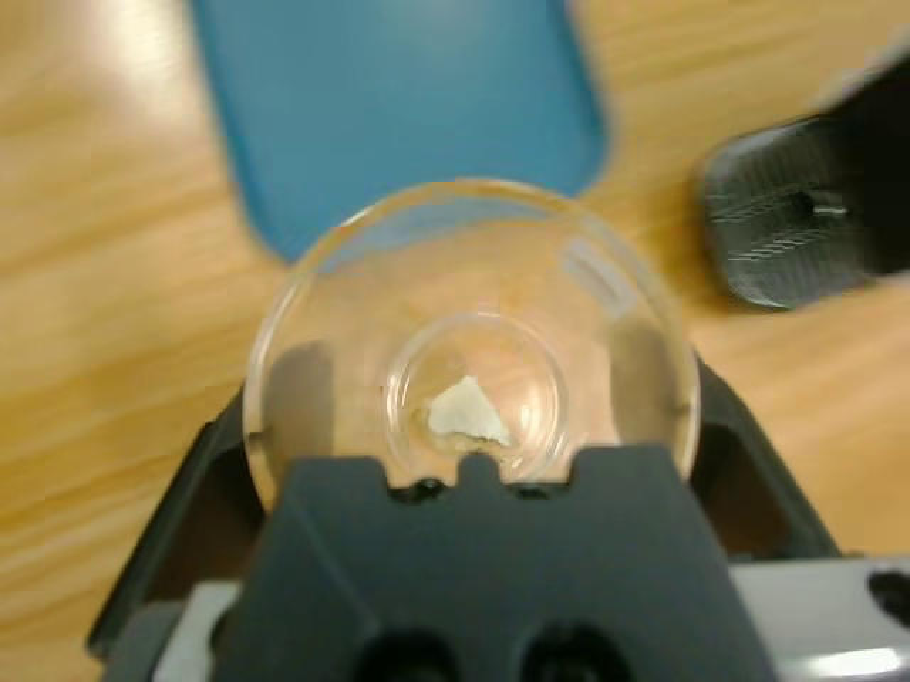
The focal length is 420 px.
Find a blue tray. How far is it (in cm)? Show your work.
Position in the image: (351, 100)
Edges: (225, 134), (578, 51)
Size in pixels = sqrt((578 - 225)**2 + (134 - 51)**2) = 363 px
Physical size ~ 17.0 cm
Distance from the camera = focal length * physical size / size in pixels = 420 * 17.0 / 363 = 19.7 cm
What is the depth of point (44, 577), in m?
0.17
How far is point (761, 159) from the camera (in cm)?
18.9
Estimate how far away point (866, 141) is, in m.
0.18
